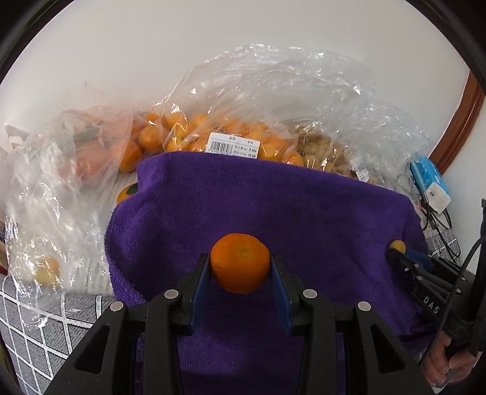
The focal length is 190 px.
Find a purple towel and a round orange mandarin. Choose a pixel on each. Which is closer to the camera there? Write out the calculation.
Purple towel: at (273, 197), depth ≈ 18.3 cm
Round orange mandarin: at (240, 262), depth ≈ 10.1 cm
Compare the depths: 10.1 < 18.3
Answer: round orange mandarin
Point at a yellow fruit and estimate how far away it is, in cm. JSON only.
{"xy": [398, 245], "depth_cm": 15.8}
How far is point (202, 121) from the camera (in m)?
0.19
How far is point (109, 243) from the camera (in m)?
0.10
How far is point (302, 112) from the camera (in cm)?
21.6
